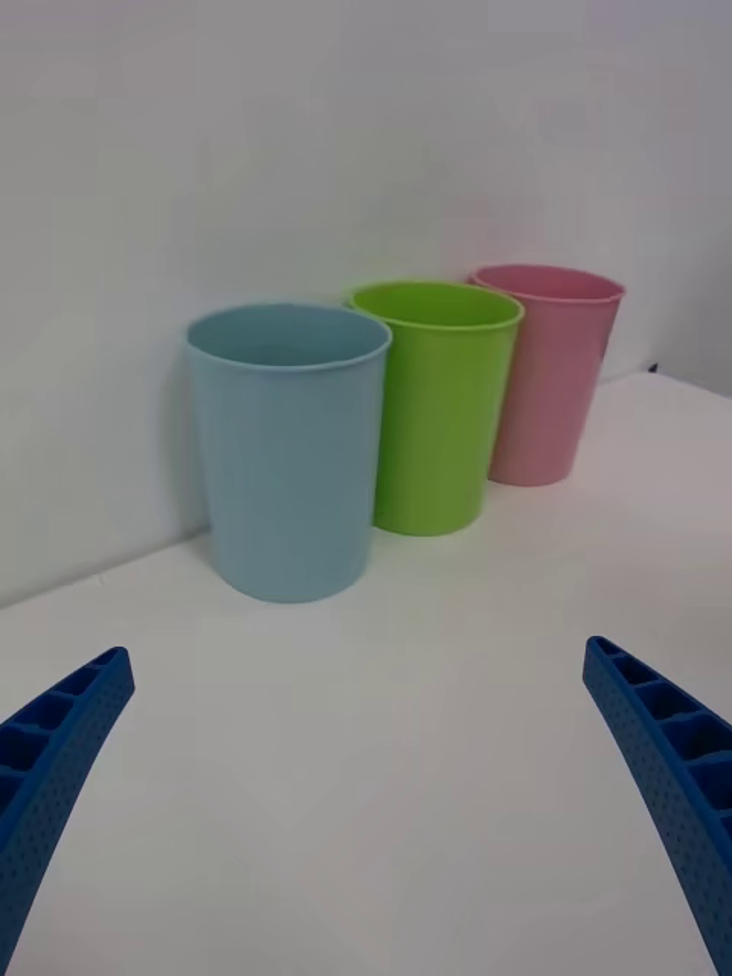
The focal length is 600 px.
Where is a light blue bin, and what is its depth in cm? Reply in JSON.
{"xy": [288, 424], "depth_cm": 43.6}
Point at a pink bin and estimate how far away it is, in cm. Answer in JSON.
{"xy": [563, 340], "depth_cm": 61.5}
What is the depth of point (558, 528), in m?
0.652
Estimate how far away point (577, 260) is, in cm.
79.5
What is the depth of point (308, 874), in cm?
34.4
